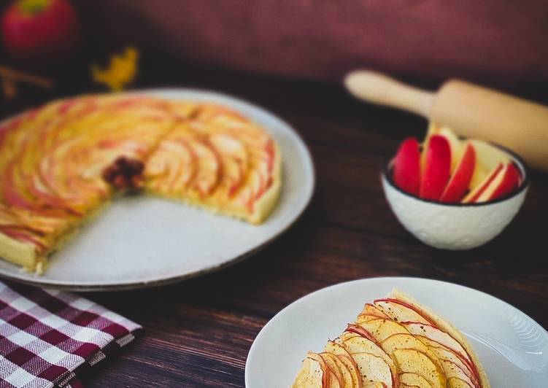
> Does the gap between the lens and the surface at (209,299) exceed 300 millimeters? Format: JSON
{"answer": true}
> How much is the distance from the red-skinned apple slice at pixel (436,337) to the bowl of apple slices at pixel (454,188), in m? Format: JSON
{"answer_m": 0.175}
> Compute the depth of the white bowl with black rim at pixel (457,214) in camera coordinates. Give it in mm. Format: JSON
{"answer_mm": 707}
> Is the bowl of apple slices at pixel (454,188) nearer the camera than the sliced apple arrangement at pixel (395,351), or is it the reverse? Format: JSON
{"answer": "sliced apple arrangement"}
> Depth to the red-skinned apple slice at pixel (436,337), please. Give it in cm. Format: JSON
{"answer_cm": 58.9}
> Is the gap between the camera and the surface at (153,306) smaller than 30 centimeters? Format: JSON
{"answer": false}
